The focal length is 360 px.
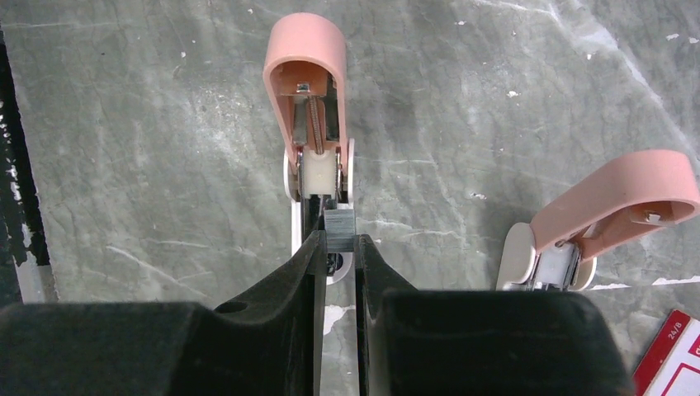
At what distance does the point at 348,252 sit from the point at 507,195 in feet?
0.254

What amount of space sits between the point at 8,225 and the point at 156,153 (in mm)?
83

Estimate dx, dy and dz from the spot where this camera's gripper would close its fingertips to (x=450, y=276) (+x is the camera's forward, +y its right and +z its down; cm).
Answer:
(2.0, 5.0, 1.9)

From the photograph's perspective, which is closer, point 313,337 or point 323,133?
point 313,337

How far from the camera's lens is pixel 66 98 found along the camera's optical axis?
16.3 cm

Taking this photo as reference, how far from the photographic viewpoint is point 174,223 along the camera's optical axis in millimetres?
169

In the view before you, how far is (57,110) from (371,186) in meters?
0.149

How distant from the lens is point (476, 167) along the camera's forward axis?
0.530ft

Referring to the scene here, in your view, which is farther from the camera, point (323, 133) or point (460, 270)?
point (460, 270)

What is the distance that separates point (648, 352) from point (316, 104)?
0.191m

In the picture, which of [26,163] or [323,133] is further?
[26,163]

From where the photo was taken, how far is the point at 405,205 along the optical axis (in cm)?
16.5

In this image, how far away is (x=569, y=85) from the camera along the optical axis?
0.511ft

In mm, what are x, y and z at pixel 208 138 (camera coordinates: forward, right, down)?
(164, -68, -27)

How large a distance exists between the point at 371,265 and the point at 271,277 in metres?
0.028

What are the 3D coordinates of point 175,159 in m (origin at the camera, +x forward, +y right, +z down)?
(0.165, -0.084, -0.017)

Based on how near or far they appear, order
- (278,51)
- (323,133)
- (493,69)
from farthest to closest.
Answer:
(493,69), (323,133), (278,51)

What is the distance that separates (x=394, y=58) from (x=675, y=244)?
15.5cm

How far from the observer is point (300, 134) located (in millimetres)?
125

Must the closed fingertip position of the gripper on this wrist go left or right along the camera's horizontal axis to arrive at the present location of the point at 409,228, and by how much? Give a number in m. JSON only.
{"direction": "right", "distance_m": 0.030}

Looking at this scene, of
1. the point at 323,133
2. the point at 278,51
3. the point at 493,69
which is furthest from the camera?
the point at 493,69

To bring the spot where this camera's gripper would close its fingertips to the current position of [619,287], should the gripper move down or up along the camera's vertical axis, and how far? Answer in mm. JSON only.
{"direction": "down", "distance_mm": 24}

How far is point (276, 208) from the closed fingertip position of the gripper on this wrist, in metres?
0.038

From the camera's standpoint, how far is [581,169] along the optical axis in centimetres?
16.0

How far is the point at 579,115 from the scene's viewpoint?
0.157m

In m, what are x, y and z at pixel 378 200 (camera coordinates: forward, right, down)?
(0.165, 0.010, 0.002)

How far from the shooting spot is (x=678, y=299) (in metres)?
0.167
